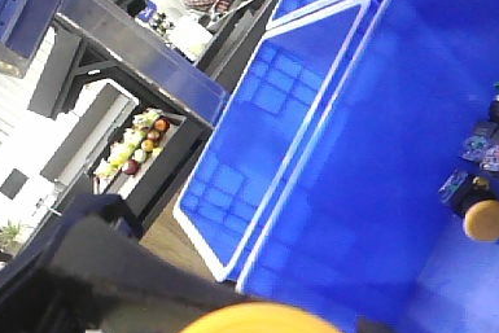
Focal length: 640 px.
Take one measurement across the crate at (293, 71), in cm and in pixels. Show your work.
True size: about 32.6 cm
Opposite edges: (199, 252), (326, 9)
Apparent size = sqrt((326 - 199)^2 + (252 - 9)^2) = 274 px
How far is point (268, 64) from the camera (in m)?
0.977
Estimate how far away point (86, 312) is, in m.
0.188
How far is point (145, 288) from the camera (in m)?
0.167
